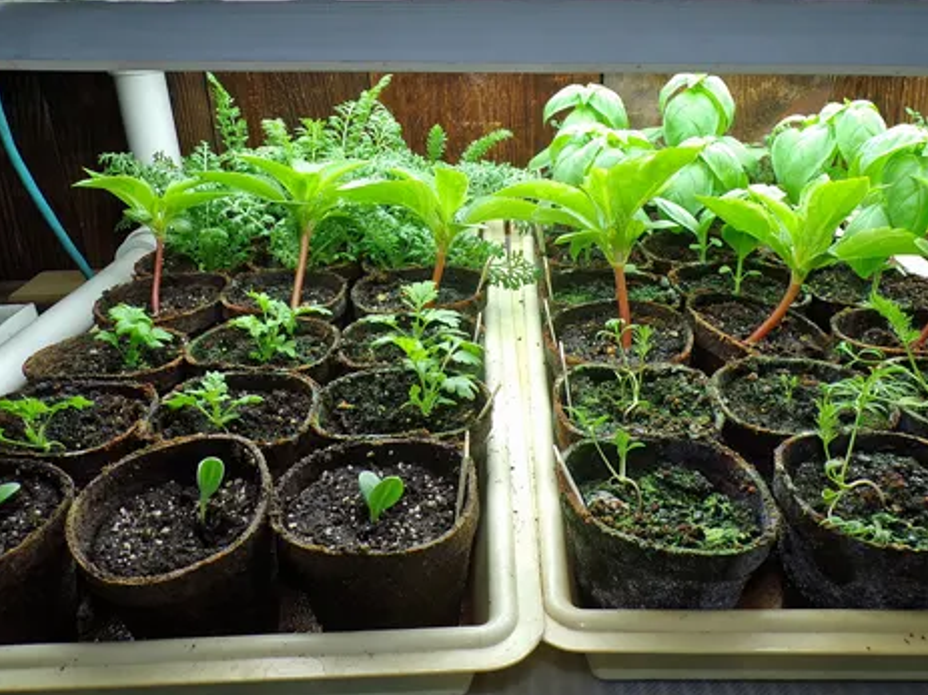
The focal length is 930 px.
Figure out whether the white plastic pipe @ <147, 115> or the seedling @ <29, 423> is nearer the camera.

The seedling is closer.

Figure out whether the leafy green plant @ <594, 209> or the biodegradable peat pot @ <888, 561> is nearer the camera.

The biodegradable peat pot is closer.

Figure out whether the red plant stem @ <624, 305> or point <39, 485> is nearer the camera.

Point <39, 485> is closer.

Figure out whether point <251, 25> or point <640, 391> is nearer the camera.

Point <251, 25> is closer.

Range to point <764, 217>?

Around 433 mm.

What distance is there between the leafy green plant @ <594, 209> and the red plant stem @ <624, 305>?

Roughly 55 mm in a straight line.

